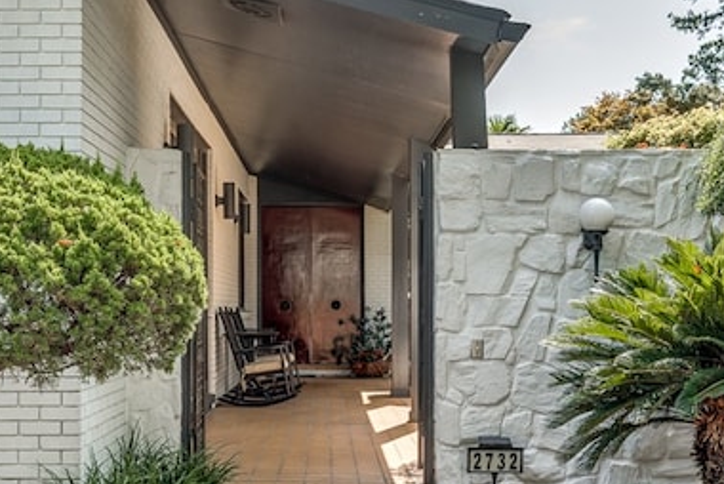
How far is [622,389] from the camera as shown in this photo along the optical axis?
4.25 meters

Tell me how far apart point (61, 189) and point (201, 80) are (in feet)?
16.4

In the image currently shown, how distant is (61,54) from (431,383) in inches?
103

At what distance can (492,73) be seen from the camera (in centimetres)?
529

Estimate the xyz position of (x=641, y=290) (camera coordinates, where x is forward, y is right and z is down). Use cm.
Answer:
(416, 124, 22)

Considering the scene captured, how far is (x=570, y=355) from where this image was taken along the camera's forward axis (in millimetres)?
4431

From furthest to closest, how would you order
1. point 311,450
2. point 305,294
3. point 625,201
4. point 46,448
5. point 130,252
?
point 305,294 > point 311,450 > point 625,201 > point 46,448 > point 130,252

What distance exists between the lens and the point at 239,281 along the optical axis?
1112 centimetres

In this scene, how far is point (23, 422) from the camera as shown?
4212mm

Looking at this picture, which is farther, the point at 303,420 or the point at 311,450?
the point at 303,420

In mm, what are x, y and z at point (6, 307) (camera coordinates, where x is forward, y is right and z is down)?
(2915, -1142, 211)

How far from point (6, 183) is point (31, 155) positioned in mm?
288

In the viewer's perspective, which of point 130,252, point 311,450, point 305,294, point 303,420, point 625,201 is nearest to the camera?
point 130,252

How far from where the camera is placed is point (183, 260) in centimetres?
330

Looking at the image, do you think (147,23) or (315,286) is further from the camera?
(315,286)

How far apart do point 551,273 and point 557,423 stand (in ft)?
3.19

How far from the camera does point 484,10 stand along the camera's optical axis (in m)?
4.76

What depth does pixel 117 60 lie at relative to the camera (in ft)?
16.5

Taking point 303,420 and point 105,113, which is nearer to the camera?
point 105,113

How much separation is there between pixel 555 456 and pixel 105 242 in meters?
2.96

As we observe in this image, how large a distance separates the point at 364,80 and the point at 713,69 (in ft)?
39.7

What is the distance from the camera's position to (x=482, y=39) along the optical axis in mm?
4786

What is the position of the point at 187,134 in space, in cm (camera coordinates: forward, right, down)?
(578, -110, -67)
